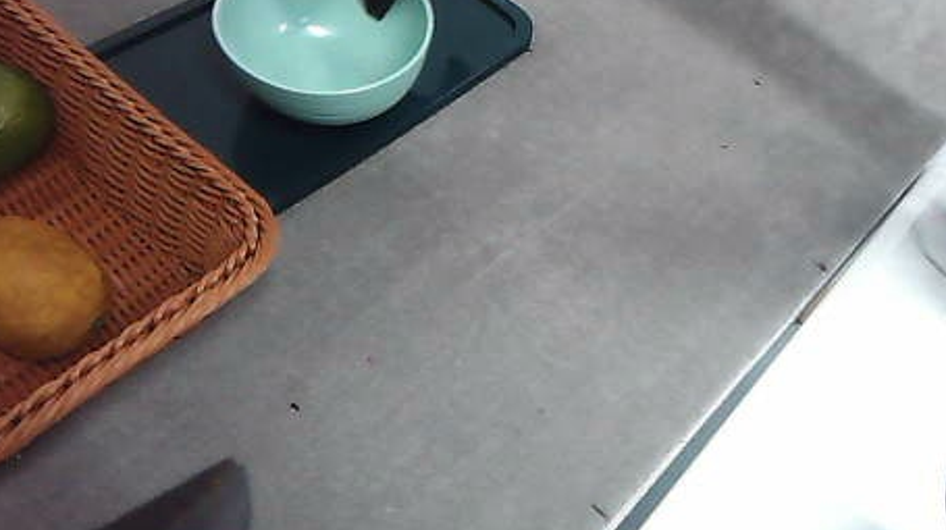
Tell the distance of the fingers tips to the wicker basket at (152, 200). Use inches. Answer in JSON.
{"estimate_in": 17}

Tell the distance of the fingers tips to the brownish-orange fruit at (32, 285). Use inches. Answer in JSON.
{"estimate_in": 15}

